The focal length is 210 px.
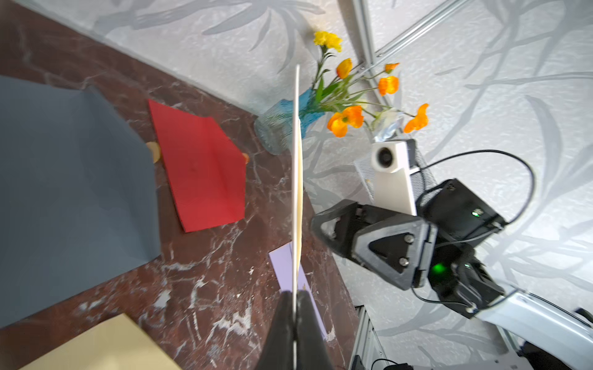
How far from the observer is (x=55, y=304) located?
0.180m

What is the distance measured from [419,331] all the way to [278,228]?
0.619m

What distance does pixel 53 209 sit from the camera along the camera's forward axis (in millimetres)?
202

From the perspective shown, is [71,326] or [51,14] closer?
[71,326]

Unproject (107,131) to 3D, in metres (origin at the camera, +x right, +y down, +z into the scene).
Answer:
(-0.232, -0.061, 0.257)

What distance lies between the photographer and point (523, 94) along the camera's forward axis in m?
0.586

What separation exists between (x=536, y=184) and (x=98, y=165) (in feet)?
3.110

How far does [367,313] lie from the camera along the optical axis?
773mm

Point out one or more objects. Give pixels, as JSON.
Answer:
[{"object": "envelope", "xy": [297, 179]}]

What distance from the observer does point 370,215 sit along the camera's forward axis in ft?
0.799

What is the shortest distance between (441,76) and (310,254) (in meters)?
0.673

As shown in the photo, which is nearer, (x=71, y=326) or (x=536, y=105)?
(x=71, y=326)

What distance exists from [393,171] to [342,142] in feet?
1.966

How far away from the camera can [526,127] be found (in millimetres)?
584

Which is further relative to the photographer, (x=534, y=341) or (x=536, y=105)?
(x=536, y=105)

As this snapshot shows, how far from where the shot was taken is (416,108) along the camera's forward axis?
701mm

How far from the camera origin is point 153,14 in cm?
35.5

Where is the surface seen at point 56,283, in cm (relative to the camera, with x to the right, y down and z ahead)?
(-21.2, 8.3, 18.5)
